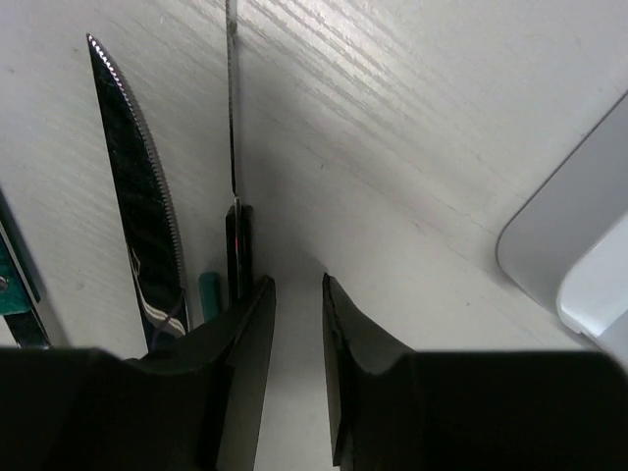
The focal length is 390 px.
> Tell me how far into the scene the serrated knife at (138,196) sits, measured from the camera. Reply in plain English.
As far as I can tell, the serrated knife at (138,196) is 0.128 m from the camera.
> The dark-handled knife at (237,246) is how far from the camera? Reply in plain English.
From the viewpoint of this photo, the dark-handled knife at (237,246) is 0.140 m away.
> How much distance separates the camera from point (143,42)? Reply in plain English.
From where the picture was taken, point (143,42) is about 0.113 m away.
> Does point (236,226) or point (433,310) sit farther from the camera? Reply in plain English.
Of point (236,226) and point (433,310), the one farther from the camera is point (433,310).
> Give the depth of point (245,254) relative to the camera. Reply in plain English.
Point (245,254) is at a depth of 0.142 m.
